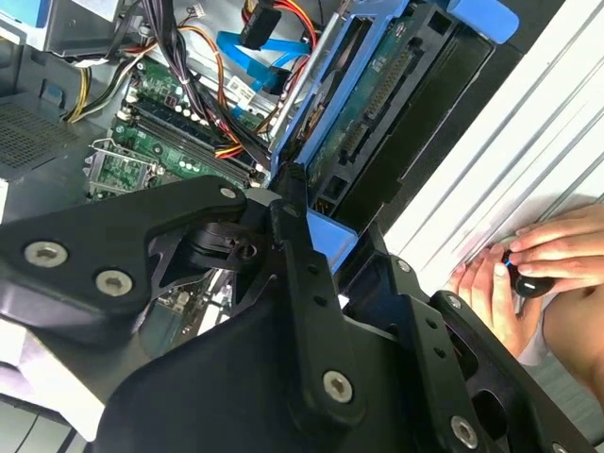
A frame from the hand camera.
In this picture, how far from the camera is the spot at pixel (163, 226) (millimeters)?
84 mm, roughly.
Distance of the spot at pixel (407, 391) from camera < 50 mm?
No.
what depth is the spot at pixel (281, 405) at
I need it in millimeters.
I'd estimate 63 mm.
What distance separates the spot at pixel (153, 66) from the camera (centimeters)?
It's 37 cm away.
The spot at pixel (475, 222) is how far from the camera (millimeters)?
Approximately 452 mm.
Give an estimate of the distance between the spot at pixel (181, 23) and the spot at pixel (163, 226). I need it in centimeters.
Roughly 34 cm.
